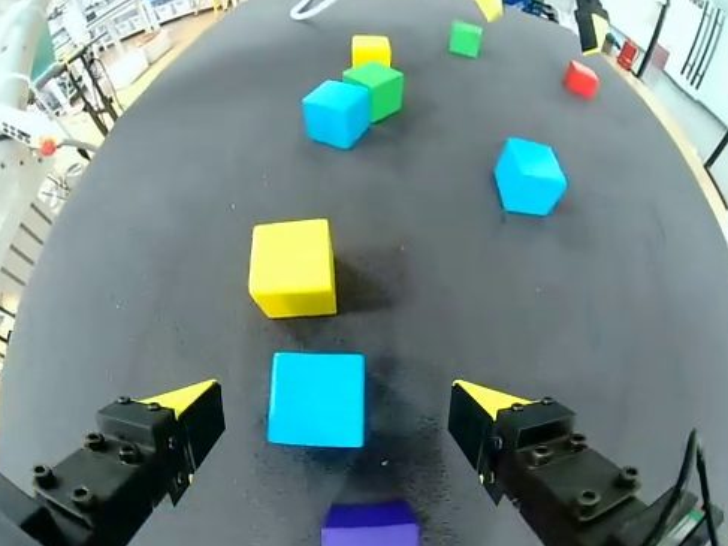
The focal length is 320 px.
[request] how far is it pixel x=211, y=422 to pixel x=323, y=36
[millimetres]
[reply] 364
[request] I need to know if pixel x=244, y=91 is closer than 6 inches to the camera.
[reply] no
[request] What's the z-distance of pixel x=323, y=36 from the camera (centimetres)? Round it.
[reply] 28
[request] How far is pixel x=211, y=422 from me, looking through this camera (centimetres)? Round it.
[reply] 9
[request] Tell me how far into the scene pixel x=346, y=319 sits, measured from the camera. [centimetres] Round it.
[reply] 13
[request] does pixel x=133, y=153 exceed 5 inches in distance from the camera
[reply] yes
